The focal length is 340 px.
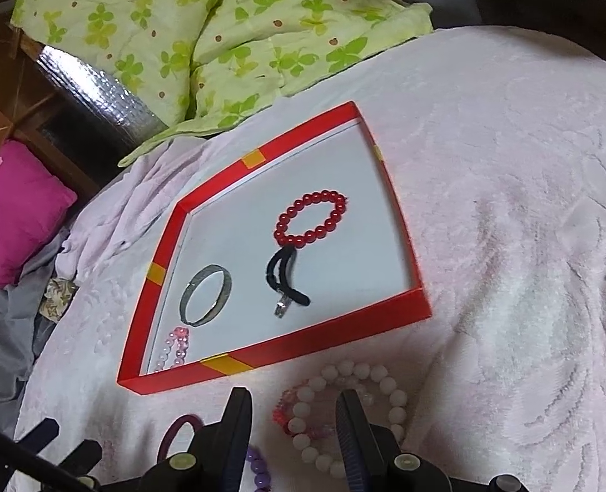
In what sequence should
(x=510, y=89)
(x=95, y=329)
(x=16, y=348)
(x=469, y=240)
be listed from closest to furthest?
(x=469, y=240)
(x=510, y=89)
(x=95, y=329)
(x=16, y=348)

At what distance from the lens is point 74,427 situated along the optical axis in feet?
1.033

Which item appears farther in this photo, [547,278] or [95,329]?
[95,329]

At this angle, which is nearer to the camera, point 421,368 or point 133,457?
point 421,368

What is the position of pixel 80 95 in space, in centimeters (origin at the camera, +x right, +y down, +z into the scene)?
(-72.8, -55.0, 90.0)

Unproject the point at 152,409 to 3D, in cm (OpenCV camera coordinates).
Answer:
(-13.6, 14.2, 25.9)

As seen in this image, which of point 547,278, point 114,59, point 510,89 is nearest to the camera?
point 547,278

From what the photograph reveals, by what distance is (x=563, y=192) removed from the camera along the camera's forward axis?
0.618 feet

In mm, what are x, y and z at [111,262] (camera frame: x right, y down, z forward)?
(-383, 20, 611)

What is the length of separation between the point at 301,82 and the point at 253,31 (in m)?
0.242

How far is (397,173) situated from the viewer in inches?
11.33

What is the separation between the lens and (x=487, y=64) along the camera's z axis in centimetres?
34.7

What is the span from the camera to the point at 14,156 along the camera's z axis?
0.714 metres

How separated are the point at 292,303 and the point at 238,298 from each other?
0.191ft

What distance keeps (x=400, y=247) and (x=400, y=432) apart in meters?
0.121

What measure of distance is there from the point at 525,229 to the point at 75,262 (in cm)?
84.5

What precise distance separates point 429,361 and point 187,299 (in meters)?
0.238

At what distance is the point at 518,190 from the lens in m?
0.211

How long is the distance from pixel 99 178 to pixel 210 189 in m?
0.792

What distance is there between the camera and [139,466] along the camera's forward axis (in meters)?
0.222

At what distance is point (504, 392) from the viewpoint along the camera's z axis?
0.134 meters

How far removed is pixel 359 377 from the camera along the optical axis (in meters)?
0.181
